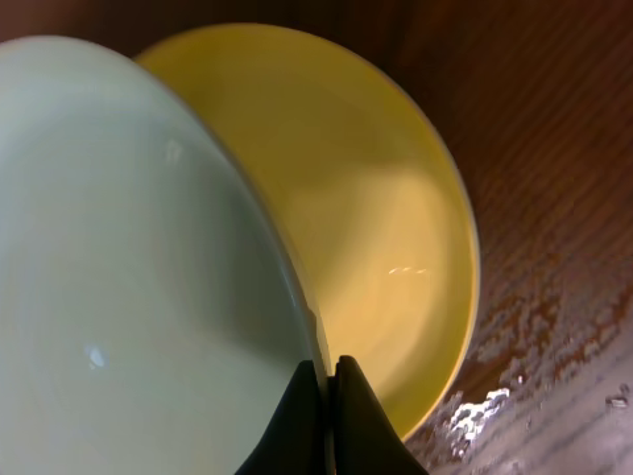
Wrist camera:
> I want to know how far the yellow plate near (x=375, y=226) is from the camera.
169 mm
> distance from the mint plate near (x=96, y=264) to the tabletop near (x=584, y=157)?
167 mm
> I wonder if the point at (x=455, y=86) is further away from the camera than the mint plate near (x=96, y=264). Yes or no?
yes
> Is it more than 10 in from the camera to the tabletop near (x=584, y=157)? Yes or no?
no
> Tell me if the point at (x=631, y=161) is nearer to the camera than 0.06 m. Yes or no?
no
